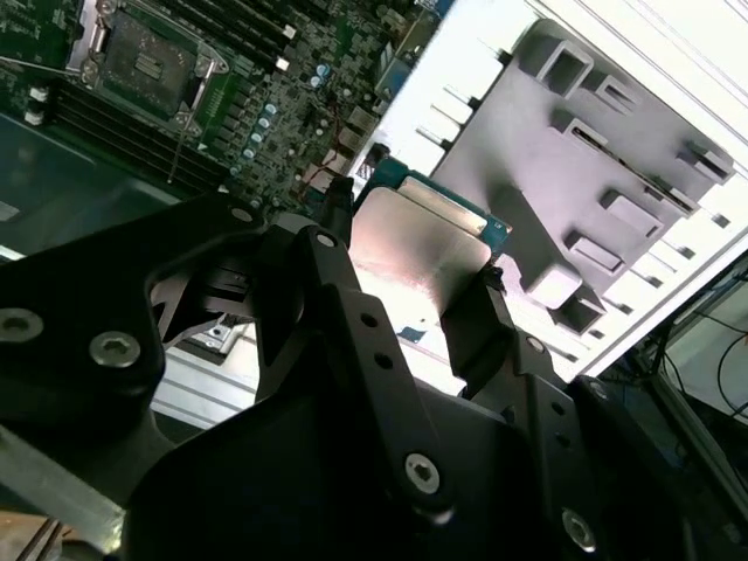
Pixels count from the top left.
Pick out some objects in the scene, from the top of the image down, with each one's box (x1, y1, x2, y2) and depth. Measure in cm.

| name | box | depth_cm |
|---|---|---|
| green computer motherboard | [0, 0, 438, 214] | 35.6 |
| gray plastic tray | [434, 20, 734, 332] | 39.7 |

